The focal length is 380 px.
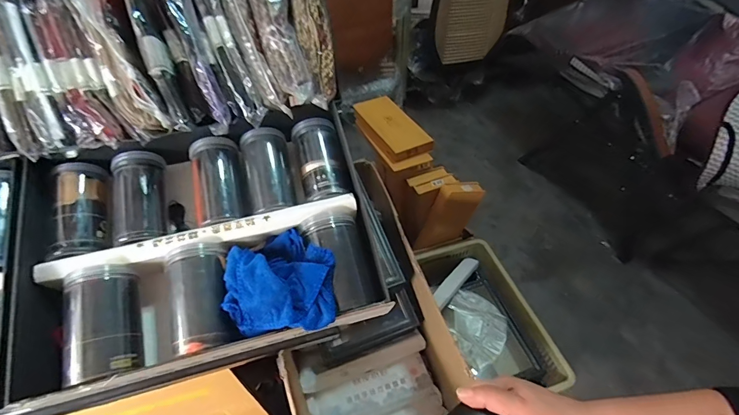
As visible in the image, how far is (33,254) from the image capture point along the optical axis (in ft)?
1.423

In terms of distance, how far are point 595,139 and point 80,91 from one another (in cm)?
168.5

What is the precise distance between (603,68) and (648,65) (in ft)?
0.617

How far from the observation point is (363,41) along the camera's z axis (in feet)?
6.169

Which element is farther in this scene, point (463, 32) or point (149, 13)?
point (463, 32)

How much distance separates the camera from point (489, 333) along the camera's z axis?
1141 millimetres

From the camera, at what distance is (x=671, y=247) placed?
5.161 feet

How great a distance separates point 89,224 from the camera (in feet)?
1.518

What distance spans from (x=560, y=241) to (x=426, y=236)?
27.32 inches

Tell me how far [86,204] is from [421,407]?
0.800 m

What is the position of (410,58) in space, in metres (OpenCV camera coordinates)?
(0.226, -0.818, 2.092)

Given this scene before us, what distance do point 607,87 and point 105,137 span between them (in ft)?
5.180

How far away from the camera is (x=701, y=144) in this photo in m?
1.225

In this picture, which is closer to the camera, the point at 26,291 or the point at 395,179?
the point at 26,291

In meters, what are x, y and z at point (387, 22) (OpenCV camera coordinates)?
(0.088, -0.911, 1.873)

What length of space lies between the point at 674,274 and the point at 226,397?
161.6 centimetres

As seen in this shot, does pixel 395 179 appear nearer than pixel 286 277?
No

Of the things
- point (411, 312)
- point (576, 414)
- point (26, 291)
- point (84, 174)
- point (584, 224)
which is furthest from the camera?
point (584, 224)

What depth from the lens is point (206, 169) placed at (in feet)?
1.667

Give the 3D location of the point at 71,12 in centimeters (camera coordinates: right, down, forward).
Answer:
(-34.7, -22.8, 44.5)

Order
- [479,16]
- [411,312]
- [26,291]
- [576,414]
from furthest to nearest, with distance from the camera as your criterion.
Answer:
[479,16] → [411,312] → [26,291] → [576,414]

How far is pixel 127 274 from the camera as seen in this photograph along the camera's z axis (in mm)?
444

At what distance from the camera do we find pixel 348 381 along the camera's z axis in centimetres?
94.1
